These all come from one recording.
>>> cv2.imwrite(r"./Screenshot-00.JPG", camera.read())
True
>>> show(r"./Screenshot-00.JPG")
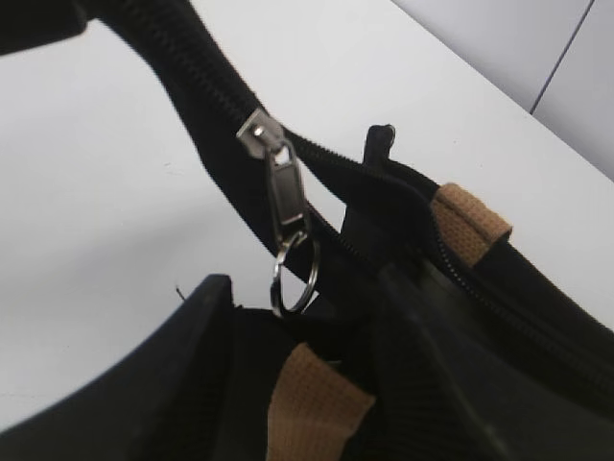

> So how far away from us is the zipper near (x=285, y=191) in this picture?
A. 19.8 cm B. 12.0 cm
B
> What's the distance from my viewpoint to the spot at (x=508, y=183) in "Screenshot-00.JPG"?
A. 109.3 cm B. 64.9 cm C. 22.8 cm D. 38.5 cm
D
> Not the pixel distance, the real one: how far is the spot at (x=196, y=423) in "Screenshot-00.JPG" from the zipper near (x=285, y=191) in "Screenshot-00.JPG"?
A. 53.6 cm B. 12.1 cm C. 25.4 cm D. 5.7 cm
D
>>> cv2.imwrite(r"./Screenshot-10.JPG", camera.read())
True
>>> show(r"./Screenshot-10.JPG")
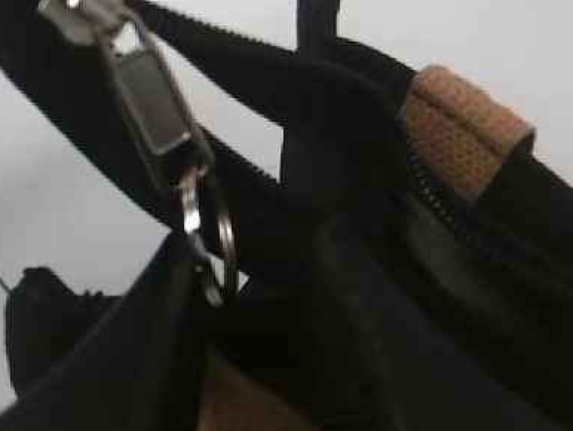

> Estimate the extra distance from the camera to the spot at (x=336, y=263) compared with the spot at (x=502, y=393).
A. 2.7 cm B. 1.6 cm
A
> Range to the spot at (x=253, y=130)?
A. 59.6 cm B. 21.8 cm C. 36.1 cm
C
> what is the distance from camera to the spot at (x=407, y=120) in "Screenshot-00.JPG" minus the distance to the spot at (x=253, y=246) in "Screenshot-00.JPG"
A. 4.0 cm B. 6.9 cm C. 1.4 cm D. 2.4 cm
B
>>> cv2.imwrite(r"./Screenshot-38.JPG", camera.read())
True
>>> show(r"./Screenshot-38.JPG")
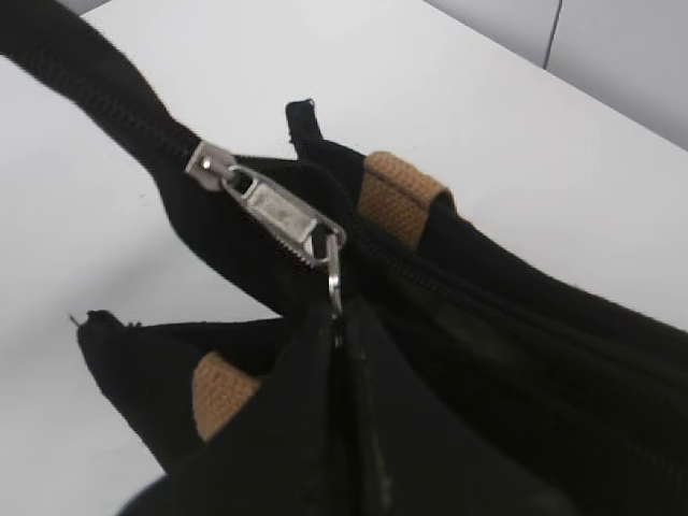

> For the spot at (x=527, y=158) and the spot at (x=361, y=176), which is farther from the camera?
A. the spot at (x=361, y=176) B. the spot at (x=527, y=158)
B
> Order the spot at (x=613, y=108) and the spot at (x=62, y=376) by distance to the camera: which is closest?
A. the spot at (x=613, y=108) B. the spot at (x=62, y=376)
B
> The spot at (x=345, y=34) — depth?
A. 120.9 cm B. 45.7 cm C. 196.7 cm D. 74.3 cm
B
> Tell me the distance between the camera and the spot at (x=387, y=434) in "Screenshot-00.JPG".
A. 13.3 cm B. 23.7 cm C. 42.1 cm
A
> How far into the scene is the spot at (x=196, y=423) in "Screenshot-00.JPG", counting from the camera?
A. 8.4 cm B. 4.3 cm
A
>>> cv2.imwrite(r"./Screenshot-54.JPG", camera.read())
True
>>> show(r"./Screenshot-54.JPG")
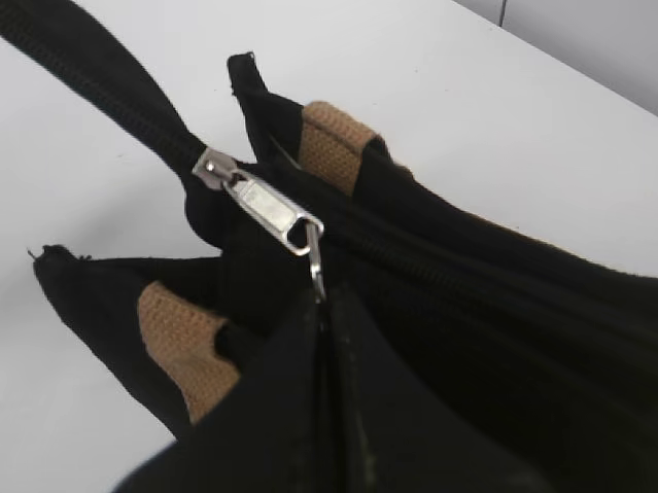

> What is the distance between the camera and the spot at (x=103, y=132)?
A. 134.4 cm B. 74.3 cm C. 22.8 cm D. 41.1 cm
D
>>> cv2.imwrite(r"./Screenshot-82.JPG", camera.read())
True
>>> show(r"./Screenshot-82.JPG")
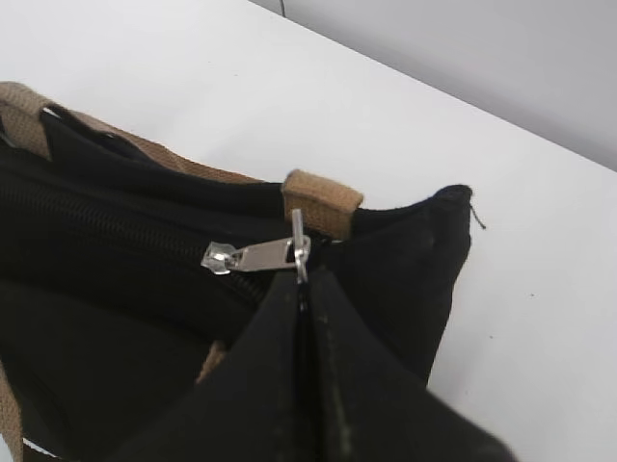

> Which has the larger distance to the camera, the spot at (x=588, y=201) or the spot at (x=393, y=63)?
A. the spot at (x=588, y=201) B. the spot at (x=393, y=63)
B
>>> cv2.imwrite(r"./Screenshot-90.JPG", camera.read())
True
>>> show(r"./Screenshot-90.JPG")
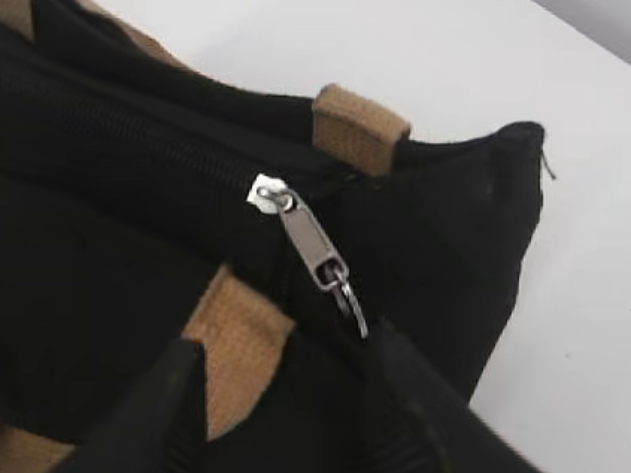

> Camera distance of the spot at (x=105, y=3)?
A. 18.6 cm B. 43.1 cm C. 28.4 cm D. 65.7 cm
B
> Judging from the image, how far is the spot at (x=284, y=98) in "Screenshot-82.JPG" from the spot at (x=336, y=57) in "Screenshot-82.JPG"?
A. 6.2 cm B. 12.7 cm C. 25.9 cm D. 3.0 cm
A
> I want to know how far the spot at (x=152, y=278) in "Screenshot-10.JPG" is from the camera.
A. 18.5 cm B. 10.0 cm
B
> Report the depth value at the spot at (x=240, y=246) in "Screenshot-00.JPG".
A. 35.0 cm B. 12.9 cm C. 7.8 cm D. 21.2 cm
A
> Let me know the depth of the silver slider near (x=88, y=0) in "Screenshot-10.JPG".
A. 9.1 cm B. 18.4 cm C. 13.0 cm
A
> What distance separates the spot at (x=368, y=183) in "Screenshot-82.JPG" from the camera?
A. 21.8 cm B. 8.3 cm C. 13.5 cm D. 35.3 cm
D
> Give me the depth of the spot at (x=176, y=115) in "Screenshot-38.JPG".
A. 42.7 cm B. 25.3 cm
A
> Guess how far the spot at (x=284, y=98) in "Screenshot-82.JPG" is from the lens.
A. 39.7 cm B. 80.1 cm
A
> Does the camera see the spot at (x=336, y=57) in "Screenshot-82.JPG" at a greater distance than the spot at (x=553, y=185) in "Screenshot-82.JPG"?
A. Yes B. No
A
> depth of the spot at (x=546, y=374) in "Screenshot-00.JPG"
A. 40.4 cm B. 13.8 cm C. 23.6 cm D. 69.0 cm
B
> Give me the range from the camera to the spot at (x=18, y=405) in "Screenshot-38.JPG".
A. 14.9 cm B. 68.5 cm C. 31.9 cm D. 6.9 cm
C
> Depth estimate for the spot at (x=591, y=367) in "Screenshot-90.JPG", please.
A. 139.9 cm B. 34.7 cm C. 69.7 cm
B
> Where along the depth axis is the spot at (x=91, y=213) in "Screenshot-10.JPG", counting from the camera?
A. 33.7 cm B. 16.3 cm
A
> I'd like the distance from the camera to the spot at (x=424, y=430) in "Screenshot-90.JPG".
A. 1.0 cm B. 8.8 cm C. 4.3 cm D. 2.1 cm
B
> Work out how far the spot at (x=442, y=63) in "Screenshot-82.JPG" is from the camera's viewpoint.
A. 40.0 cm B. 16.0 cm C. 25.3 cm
A
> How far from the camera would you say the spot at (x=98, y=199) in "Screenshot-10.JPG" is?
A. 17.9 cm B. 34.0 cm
B
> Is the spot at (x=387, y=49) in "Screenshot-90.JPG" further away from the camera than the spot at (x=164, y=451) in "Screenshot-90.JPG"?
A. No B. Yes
B
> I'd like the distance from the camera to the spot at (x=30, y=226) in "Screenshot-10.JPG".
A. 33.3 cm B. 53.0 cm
A
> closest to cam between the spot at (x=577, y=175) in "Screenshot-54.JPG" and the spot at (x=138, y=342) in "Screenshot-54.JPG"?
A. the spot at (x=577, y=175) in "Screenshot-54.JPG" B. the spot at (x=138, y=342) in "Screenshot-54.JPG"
B
